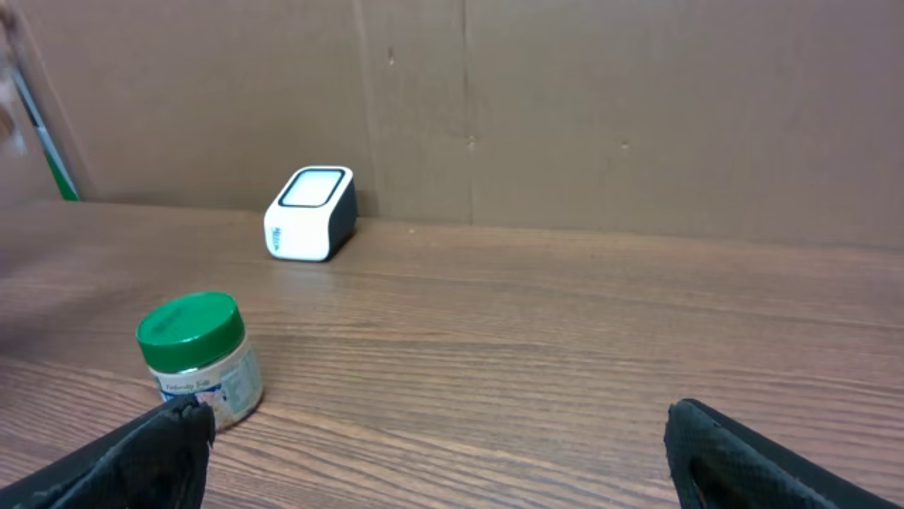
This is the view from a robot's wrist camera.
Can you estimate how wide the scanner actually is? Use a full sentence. The scanner is roughly 116 mm across.
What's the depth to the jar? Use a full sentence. Looking through the camera, the jar is about 303 mm away.
